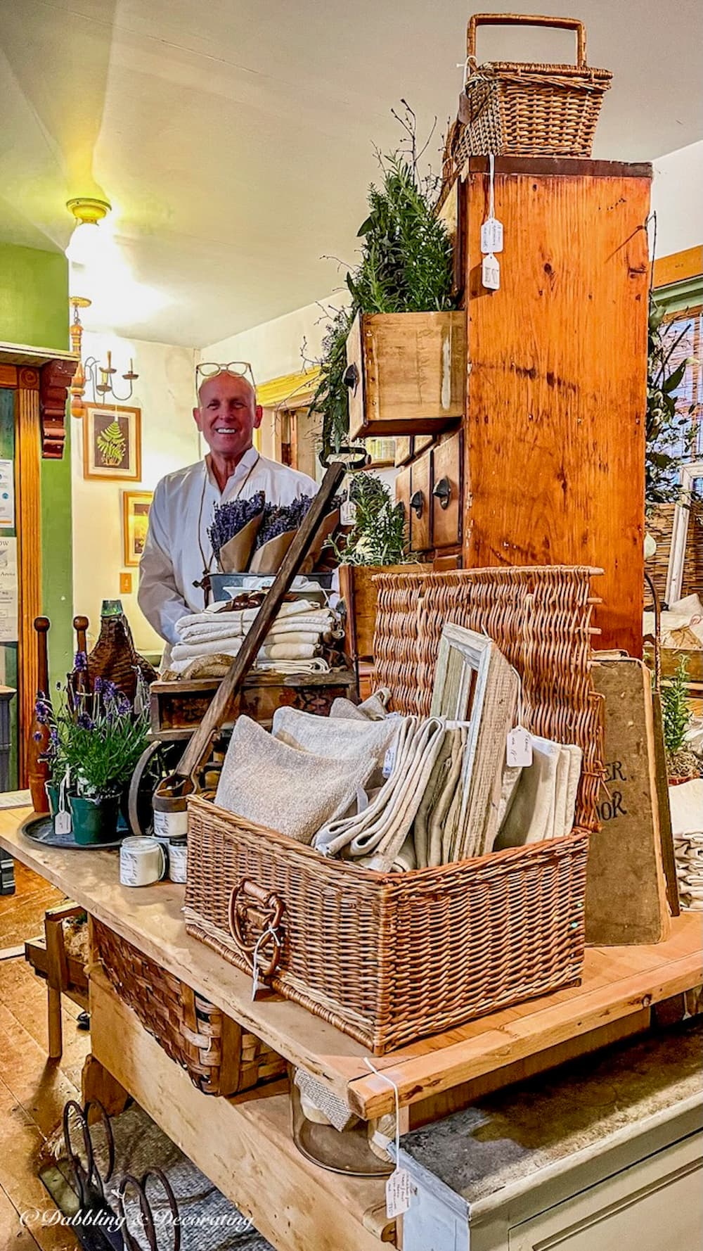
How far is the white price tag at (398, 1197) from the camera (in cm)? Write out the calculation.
Edges: (396, 1168), (396, 1218)
Real size ≈ 5.4 cm
Apparent size = 1218 − 1168 = 50 px
Focal length ≈ 950 px
Depth = focal length × real size ÷ apparent size = 950 × 5.4 ÷ 50 = 102.6 cm
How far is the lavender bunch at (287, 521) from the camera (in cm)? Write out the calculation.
Edges: (256, 546), (312, 499)
Real size ≈ 15.5 cm
Apparent size = √((312 − 256)² + (546 − 499)²) = 73 px
Depth = focal length × real size ÷ apparent size = 950 × 15.5 ÷ 73 = 201.7 cm
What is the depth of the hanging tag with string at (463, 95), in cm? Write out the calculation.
Edges: (465, 58), (464, 126)
Real size ≈ 10.2 cm
Apparent size = √((465 − 464)² + (126 − 58)²) = 68 px
Depth = focal length × real size ÷ apparent size = 950 × 10.2 ÷ 68 = 142.5 cm
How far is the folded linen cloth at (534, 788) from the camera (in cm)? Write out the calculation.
Edges: (533, 737), (520, 842)
Real size ≈ 12.7 cm
Apparent size = √((533 − 520)² + (842 − 737)²) = 106 px
Depth = focal length × real size ÷ apparent size = 950 × 12.7 ÷ 106 = 113.8 cm
